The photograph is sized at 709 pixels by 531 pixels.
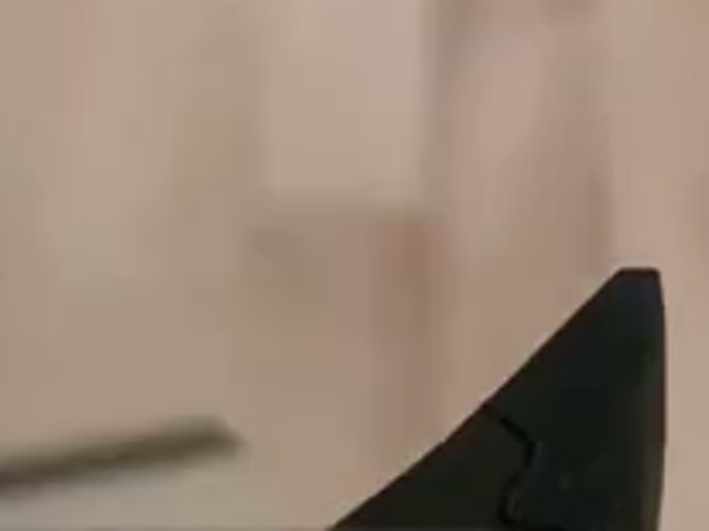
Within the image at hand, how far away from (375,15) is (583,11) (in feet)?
0.213

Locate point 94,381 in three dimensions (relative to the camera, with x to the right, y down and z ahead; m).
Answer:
(-0.056, 0.025, 0.277)

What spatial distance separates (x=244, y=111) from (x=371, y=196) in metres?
0.042

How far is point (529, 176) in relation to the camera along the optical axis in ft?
1.008

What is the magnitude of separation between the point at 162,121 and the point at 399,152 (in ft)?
0.202

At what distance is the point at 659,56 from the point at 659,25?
1.2 cm

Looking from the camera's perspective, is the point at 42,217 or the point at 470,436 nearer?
the point at 470,436

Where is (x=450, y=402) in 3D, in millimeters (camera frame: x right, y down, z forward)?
(24, 33, 278)

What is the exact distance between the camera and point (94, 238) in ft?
0.959

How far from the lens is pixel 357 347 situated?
0.283m

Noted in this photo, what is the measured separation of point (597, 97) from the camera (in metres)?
0.321

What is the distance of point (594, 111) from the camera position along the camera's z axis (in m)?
0.319

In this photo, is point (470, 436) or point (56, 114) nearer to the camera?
point (470, 436)

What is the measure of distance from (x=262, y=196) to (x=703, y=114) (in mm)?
132

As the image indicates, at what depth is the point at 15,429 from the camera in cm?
27.1

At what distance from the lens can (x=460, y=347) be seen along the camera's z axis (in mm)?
284

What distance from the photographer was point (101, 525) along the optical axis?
0.862 feet

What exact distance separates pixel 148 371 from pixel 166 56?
90mm

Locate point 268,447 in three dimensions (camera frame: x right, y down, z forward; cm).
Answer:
(-1.8, 4.1, 27.1)

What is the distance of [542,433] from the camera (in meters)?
0.073
